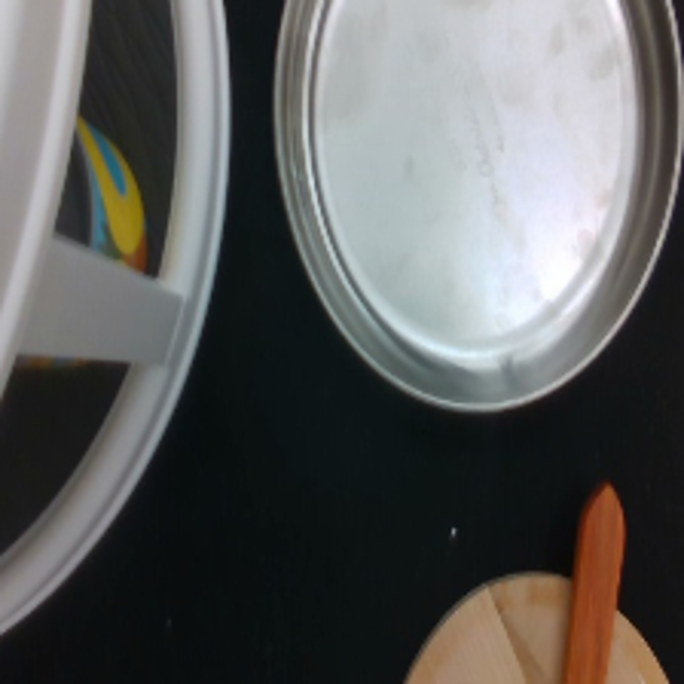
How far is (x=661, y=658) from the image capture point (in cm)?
31.4

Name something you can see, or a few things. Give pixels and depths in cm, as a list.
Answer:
- disc [502,642]: 30.9 cm

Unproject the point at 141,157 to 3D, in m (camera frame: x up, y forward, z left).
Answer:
(0.051, 0.312, 0.087)

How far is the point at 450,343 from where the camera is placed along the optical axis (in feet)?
1.04

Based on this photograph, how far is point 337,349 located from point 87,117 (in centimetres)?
12.2

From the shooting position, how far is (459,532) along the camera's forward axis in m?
0.32

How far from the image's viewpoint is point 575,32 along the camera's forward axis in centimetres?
32.0

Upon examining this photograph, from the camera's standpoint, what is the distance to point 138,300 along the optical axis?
0.25m

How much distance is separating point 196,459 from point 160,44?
117mm

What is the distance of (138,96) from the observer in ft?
1.03

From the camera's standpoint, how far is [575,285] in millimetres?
317

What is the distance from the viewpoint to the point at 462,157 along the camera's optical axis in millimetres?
318

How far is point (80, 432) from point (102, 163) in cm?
7.2

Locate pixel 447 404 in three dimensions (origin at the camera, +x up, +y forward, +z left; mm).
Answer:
(-17, 308, -39)

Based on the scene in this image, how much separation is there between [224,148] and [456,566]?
0.15 meters
